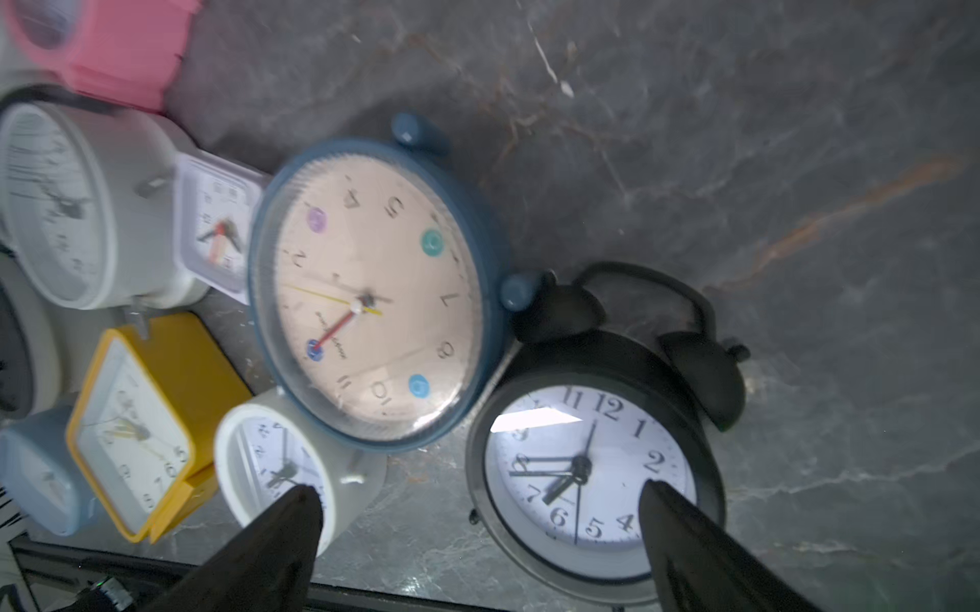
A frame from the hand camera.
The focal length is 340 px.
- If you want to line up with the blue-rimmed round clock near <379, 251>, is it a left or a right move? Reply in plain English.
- The lateral correction needed for the blue-rimmed round clock near <379, 251> is to the left.
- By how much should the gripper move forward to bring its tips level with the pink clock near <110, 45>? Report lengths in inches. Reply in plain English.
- Moving straight along its axis, the tool tip reaches the level of the pink clock near <110, 45> after 5.8 inches.
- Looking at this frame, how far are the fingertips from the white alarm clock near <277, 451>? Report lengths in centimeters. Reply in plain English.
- The white alarm clock near <277, 451> is located 14.4 centimeters from the end effector's fingertips.
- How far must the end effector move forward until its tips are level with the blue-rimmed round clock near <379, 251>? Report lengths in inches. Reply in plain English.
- For the fingertips to be even with the blue-rimmed round clock near <379, 251>, the arm must advance 2.9 inches.
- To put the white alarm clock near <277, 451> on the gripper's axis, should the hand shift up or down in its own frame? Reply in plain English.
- To aim directly at the white alarm clock near <277, 451>, the end effector must shift, in its own frame, down.
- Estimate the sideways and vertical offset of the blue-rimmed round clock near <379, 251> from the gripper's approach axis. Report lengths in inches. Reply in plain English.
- The in-plane displacement from the gripper axis to the blue-rimmed round clock near <379, 251> amounts to 1.7 inches to the left and 1.7 inches up.
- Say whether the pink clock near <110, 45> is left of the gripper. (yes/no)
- Yes
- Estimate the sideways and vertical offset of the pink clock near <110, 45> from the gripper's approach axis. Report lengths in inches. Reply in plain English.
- The sideways and vertical offset from the gripper's axis to the pink clock near <110, 45> is 7.5 inches to the left and 4.7 inches up.
